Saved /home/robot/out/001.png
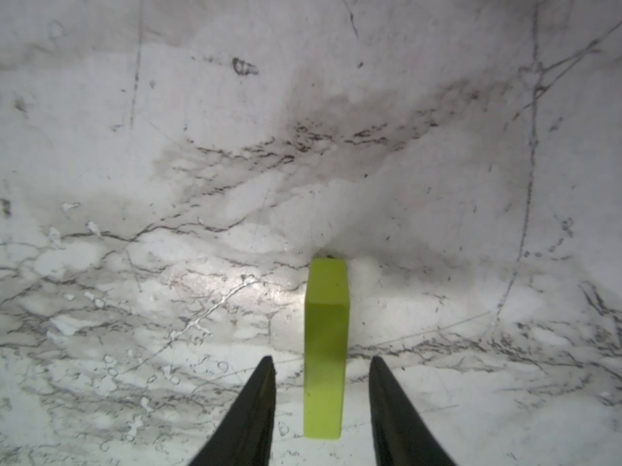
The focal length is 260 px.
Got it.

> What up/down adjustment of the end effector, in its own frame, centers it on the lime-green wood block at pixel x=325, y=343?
up 1.5cm
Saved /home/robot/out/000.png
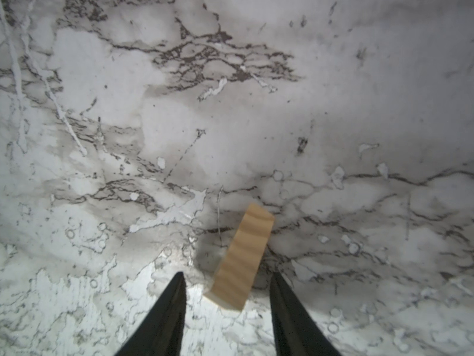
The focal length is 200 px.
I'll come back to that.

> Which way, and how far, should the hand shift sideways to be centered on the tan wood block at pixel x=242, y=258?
right 0.7cm
